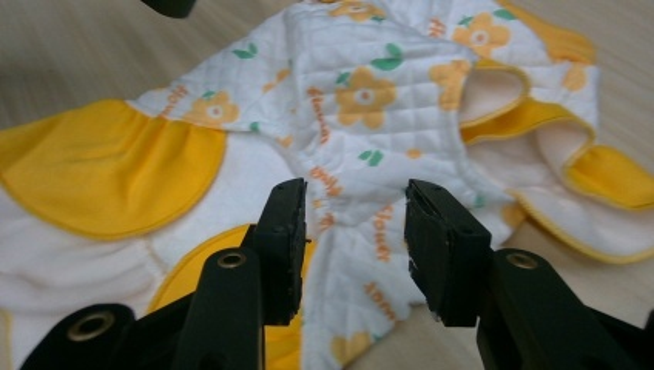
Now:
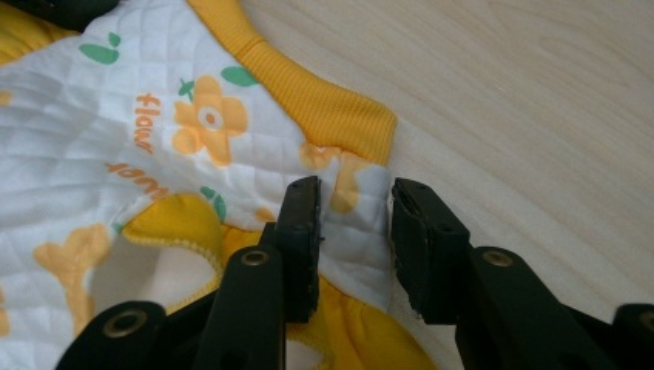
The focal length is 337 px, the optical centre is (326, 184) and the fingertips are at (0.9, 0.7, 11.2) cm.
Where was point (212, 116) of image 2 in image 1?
[482, 36]
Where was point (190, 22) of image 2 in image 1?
out of view
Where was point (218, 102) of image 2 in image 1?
[489, 28]
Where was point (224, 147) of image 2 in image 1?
[486, 54]
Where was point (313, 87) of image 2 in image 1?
[550, 27]
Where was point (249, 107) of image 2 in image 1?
[511, 30]
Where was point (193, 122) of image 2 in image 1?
[466, 41]
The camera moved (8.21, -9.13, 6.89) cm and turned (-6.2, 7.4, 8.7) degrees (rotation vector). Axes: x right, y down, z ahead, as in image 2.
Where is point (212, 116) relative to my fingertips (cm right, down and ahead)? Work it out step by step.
In image 1: (482, 36)
Lens distortion: small
With the camera's turn undone = (482, 36) rotated by (6.2, -7.4, -8.7) degrees = (413, -21)
Shift in x = 413 - 212 = 201 px
Pixels from centre = 413 - 326 = 87 px
Depth = (focal length * move right - pixels from centre * move ahead) / shift = (337 * 8.21 - 87 * 6.89) / 201 = (2766.77 - 599.43) / 201 = 2167.34 / 201 = 10.8 cm
Right of the camera = (x - centre x) * depth / focal length = (212 - 326) * 10.8 / 337 = -3.7 cm
Down from the camera = (y - centre y) * depth / focal length = (116 - 184) * 10.8 / 337 = -2.2 cm
From the fingertips = (right, down, depth) - fingertips = (-3.7, -2.2, 10.8) - (0.9, 0.7, 11.2) = (-4.6, -2.9, -0.4) cm
Would closing now pinch that exact spot? no
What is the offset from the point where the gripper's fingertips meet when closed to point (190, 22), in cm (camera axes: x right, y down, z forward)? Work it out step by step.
In image 1: out of view, so can't triangulate
Depth: about 11.8 cm
Right of the camera = (x - centre x) * depth / focal length = (190 - 326) * 11.8 / 337 = -4.8 cm
Down from the camera = (y - centre y) * depth / focal length = (22 - 184) * 11.8 / 337 = -5.7 cm
From the fingertips = (right, down, depth) - fingertips = (-4.8, -5.7, 11.8) - (0.9, 0.7, 11.2) = (-5.7, -6.4, 0.6) cm
Would closing now pinch that exact spot? no
